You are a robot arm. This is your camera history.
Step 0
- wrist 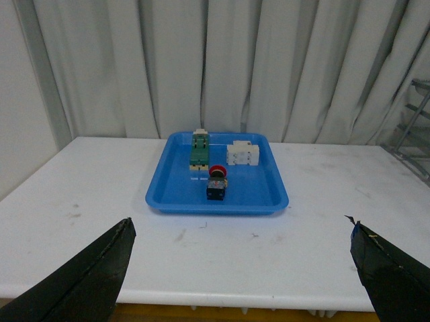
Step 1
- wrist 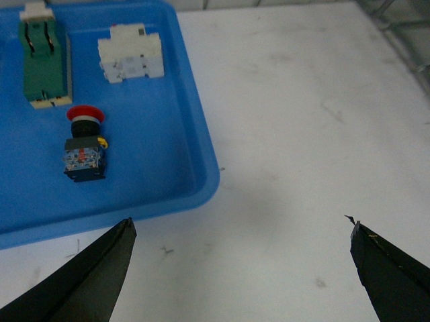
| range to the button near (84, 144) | 26.9 cm |
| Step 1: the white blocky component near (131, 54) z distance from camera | 32.3 cm |
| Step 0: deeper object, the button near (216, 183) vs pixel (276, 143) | pixel (276, 143) |
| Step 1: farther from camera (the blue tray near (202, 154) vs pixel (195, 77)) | pixel (195, 77) |
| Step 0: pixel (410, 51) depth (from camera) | 59.4 cm |
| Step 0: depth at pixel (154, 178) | 53.8 cm |
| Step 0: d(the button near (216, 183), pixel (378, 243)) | 44.0 cm |
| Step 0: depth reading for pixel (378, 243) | 8.6 cm |
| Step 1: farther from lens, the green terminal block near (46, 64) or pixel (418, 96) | pixel (418, 96) |
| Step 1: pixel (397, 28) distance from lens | 43.4 cm |
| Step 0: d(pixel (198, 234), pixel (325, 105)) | 47.8 cm |
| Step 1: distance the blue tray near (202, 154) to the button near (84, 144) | 11.9 cm |
